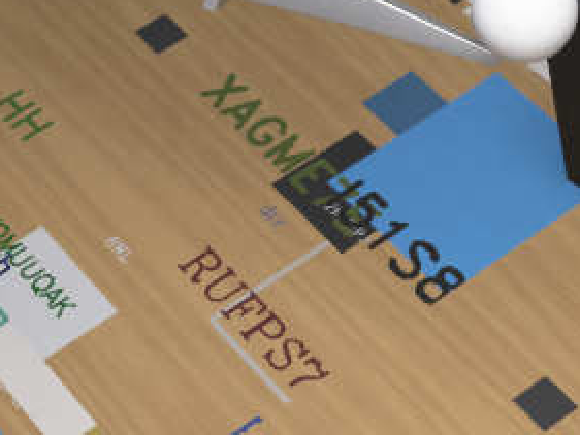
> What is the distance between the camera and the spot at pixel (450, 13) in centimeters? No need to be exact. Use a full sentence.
The distance from the camera to the spot at pixel (450, 13) is 119 centimetres.
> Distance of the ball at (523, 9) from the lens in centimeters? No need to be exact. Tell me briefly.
The ball at (523, 9) sits 79 centimetres from the camera.
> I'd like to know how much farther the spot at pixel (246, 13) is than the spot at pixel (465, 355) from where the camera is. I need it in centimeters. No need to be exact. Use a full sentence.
The depth offset of the spot at pixel (246, 13) relative to the spot at pixel (465, 355) is 17 centimetres.
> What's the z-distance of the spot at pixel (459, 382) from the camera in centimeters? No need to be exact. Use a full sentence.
Measured from the camera, the spot at pixel (459, 382) is 102 centimetres away.
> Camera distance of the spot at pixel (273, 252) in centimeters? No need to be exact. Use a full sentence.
Relative to the camera, the spot at pixel (273, 252) sits at a depth of 109 centimetres.
